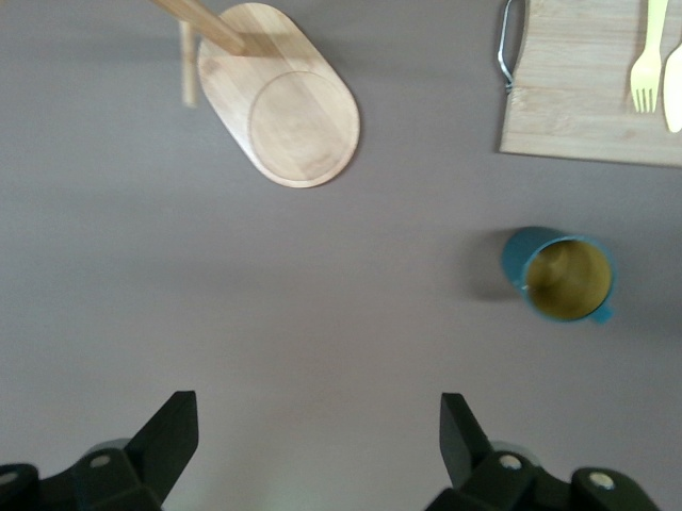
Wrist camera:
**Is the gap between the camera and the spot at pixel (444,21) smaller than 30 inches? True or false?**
True.

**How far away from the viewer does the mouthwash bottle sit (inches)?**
I don't see any mouthwash bottle in this image.

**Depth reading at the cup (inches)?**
About 18.2 inches.

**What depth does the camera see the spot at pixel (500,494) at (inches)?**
About 3.6 inches.

